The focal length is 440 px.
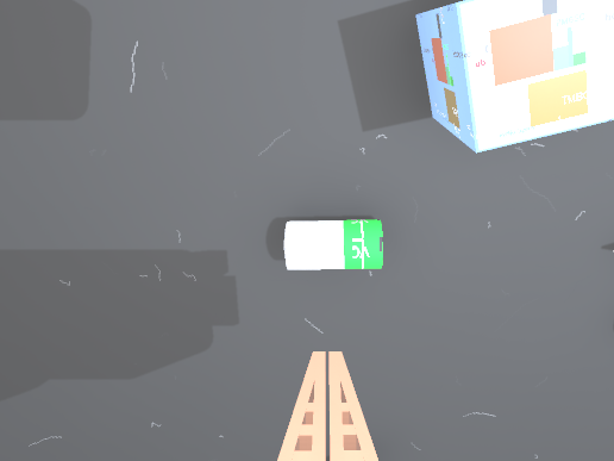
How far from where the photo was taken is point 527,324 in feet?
0.867

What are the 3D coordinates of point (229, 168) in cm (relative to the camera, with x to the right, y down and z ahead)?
(-4.1, -3.3, 23.7)

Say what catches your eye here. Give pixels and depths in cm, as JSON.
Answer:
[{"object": "battery", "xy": [333, 244], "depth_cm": 22.3}, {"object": "box", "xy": [568, 48], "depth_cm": 13.4}]

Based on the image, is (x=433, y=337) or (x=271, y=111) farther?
(x=433, y=337)

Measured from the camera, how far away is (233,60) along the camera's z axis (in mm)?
214

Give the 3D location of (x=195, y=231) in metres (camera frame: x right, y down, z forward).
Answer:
(-0.062, 0.000, 0.253)

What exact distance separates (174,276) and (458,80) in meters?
0.191

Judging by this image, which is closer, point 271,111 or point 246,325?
point 271,111

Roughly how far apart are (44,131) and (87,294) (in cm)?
9.8

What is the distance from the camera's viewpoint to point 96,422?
0.316m

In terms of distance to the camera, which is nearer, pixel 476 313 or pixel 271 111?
pixel 271 111

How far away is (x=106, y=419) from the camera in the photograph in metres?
0.314

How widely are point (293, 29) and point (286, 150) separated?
2.30 inches

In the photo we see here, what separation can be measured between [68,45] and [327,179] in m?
0.141

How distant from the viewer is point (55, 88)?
0.740ft

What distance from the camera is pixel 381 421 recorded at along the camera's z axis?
0.989ft

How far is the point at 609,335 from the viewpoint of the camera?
0.264 m

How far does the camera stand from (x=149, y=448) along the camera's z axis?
32.3 cm
